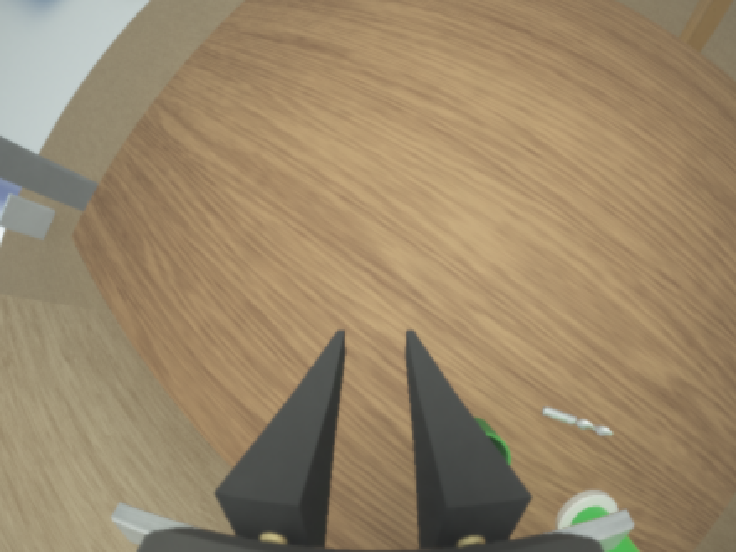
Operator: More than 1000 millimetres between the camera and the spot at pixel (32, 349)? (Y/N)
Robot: N
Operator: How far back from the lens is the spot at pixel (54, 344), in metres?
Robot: Its depth is about 0.612 metres.
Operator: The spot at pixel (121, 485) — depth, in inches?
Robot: The spot at pixel (121, 485) sits about 18.4 inches away.
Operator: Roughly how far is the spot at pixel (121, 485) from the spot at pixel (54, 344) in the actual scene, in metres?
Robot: 0.404 metres
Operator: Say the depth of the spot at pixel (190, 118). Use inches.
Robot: That's 24.3 inches.
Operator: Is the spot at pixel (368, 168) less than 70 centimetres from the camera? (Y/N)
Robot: Y
